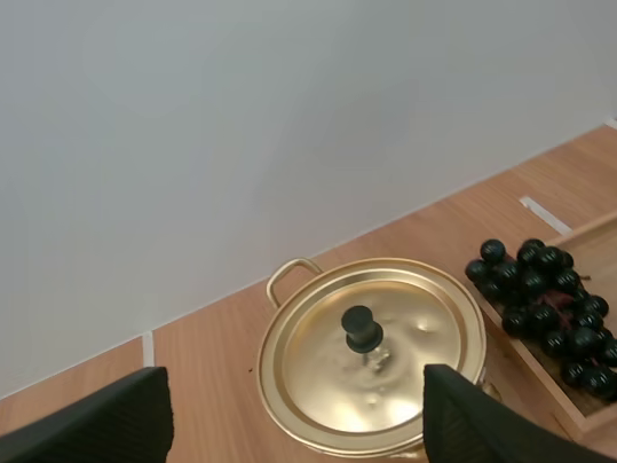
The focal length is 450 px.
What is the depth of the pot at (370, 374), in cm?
31.6
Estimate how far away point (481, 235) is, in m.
0.446
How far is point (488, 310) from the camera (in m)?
0.351
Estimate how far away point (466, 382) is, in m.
0.098
